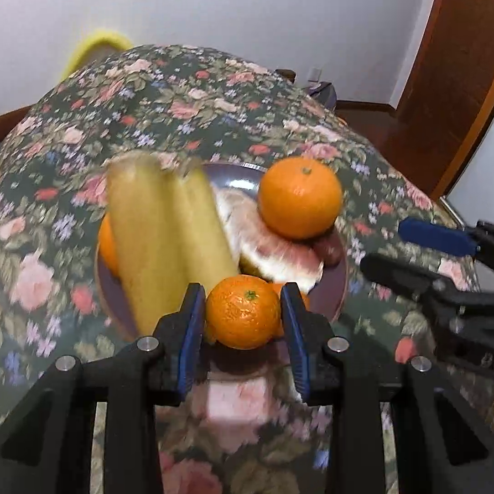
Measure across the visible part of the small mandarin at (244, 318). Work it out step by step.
Actual size ~ 3.2 cm
Edges: (244, 274), (244, 350)
Size in pixels = 350 - 274 = 76 px
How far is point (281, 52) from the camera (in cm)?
141.2
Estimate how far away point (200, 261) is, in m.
0.157
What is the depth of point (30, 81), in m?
0.957
